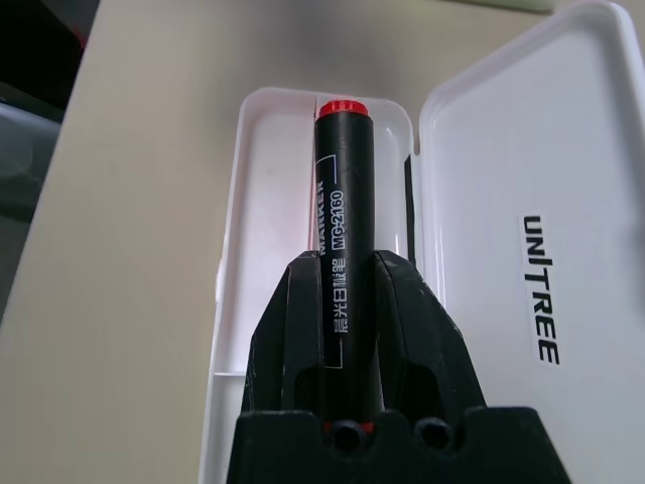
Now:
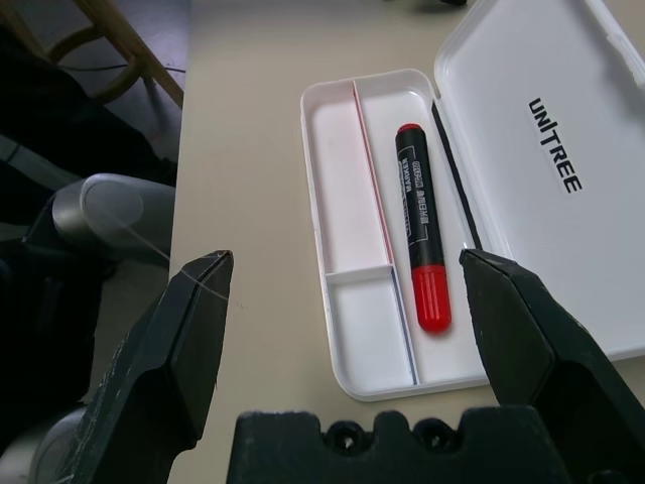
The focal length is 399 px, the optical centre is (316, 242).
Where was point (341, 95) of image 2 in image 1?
[297, 107]
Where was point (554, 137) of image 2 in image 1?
[543, 278]
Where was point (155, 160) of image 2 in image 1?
hidden
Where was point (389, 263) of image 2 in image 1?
hidden
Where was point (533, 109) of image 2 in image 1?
[528, 227]
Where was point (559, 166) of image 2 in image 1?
[539, 320]
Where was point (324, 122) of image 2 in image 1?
[266, 138]
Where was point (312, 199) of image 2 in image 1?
[226, 250]
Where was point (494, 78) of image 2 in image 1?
[490, 159]
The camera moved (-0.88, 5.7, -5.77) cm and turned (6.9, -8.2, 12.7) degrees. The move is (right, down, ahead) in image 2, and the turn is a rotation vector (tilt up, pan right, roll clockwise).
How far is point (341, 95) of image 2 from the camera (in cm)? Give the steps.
In image 1: (297, 107)
Lens distortion: small
With the camera's turn undone = (297, 107) rotated by (-6.9, 8.2, -12.7) degrees = (330, 159)
Parallax in y = 159 - 95 = 64 px
Pixels from centre = 159 - 242 = -83 px
Depth = (focal length * move down - pixels from centre * move ahead) / parallax = (399 * 5.7 - (-83) * (-5.77)) / 64 = (2274.3 - 478.91) / 64 = 1795.39 / 64 = 28.1 cm
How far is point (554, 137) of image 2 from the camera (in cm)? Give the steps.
In image 1: (543, 278)
Lens distortion: small
With the camera's turn undone = (543, 278) rotated by (-6.9, 8.2, -12.7) degrees = (637, 269)
Parallax in y = 269 - 137 = 132 px
Pixels from centre = 269 - 242 = 27 px
Depth = (focal length * move down - pixels from centre * move ahead) / parallax = (399 * 5.7 - 27 * (-5.77)) / 132 = (2274.3 - (-155.79)) / 132 = 2430.09 / 132 = 18.4 cm
